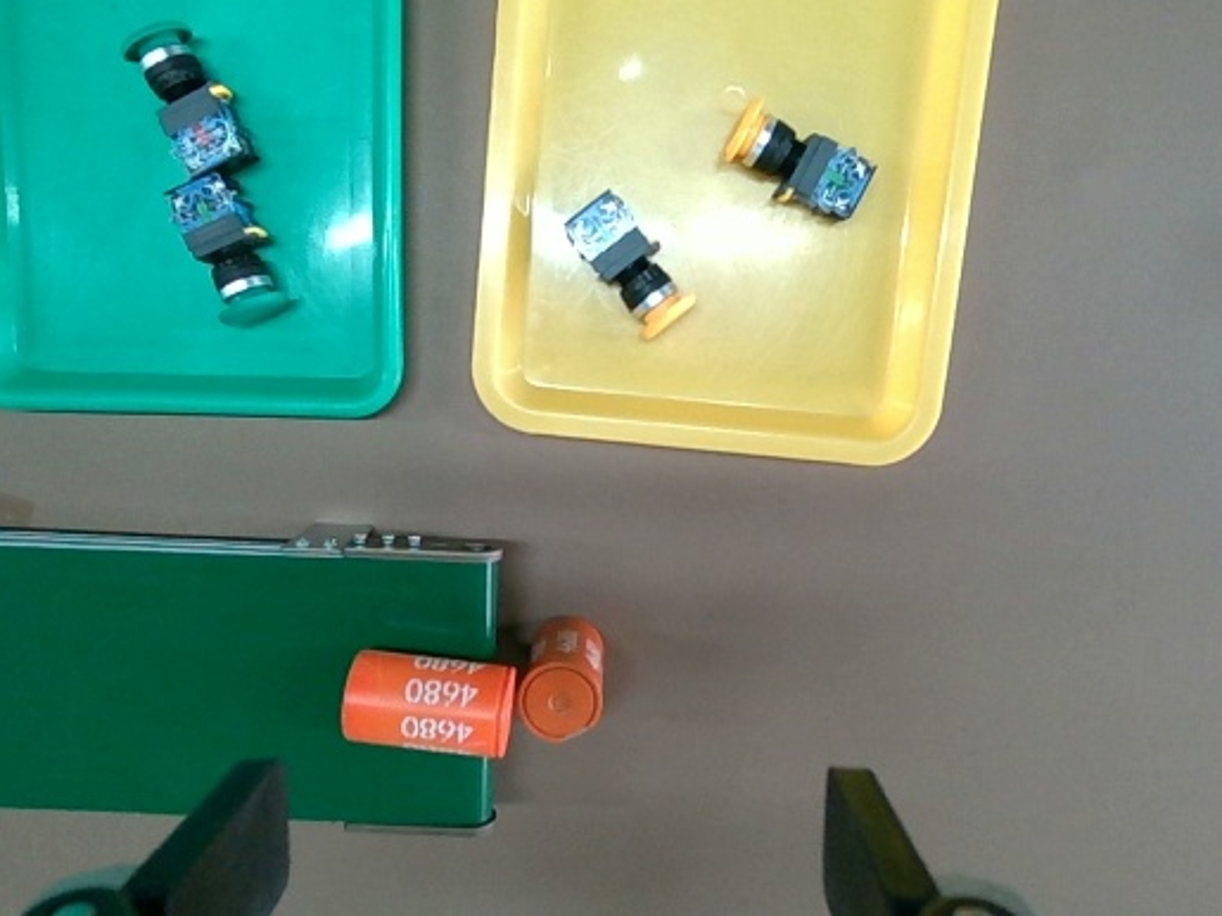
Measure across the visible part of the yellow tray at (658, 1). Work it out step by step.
Real span: about 26.3 cm
Edge pixels: (491, 138), (971, 176)
Span in pixels = sqrt((971 - 491)^2 + (176 - 138)^2) = 482 px
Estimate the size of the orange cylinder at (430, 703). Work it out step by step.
Real span: about 8.5 cm
Edge pixels: (344, 693), (511, 713)
Span in pixels = sqrt((511 - 344)^2 + (713 - 693)^2) = 168 px
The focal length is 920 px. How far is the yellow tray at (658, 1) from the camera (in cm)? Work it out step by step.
Depth = focal length * real span / span in pixels = 920 * 26.3 / 482 = 50.2 cm
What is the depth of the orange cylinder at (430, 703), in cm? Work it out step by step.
Depth = focal length * real span / span in pixels = 920 * 8.5 / 168 = 46.5 cm
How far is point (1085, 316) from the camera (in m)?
0.537
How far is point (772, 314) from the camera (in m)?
0.535
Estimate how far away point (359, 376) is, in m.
0.536
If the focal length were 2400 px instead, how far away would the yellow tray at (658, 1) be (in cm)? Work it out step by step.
Depth = focal length * real span / span in pixels = 2400 * 26.3 / 482 = 131.0 cm
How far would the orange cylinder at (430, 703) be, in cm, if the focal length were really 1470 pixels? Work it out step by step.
Depth = focal length * real span / span in pixels = 1470 * 8.5 / 168 = 74.4 cm
